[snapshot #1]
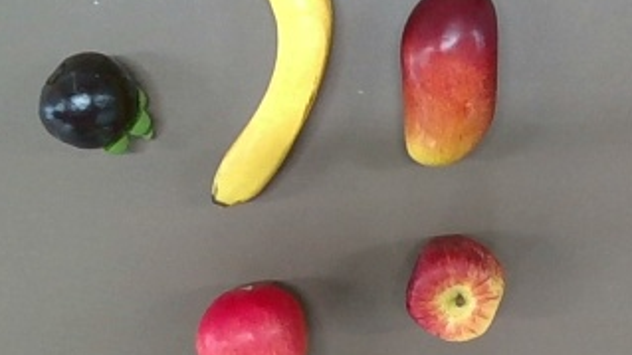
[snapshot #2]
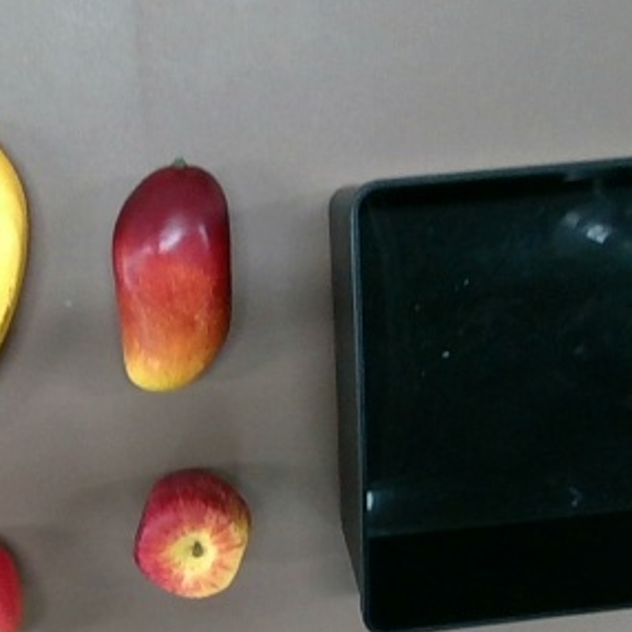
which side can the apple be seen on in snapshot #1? right
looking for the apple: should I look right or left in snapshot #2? left
